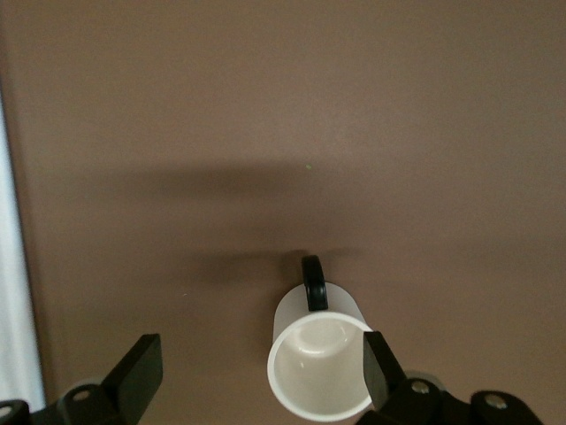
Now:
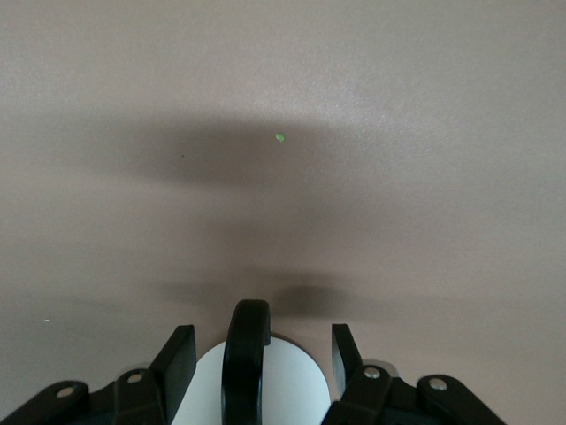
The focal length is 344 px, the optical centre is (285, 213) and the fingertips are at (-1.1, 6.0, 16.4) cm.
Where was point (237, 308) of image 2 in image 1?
[304, 260]
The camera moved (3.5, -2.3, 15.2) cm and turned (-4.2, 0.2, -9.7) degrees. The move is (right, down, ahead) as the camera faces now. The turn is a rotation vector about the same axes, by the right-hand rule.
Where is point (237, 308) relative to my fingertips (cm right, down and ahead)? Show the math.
Same point in image 1: (304, 260)
Lens distortion: small
Without the rotation = (304, 260) rotated by (4.2, -0.2, 9.7) degrees = (297, 237)
Shift in y = 237 − 308 = -71 px
Pixels from centre = 237 − 213 = 24 px
Depth = (focal length × move down − pixels from centre × move ahead) ÷ shift = (344 × (-2.3) − 24 × 15.2) ÷ (-71) = (-791.2 − 364.8) ÷ (-71) = -1156 ÷ (-71) = 16.3 cm
Right of the camera = (x − centre x) × depth ÷ focal length = (237 − 285) × 16.3 ÷ 344 = -2.3 cm
Down from the camera = (y − centre y) × depth ÷ focal length = (308 − 213) × 16.3 ÷ 344 = 4.5 cm
Offset = (right, down, depth) − fingertips = (-2.3, 4.5, 16.3) − (-1.1, 6.0, 16.4) = (-1.2, -1.5, -0.1) cm
Between the fingers? maybe
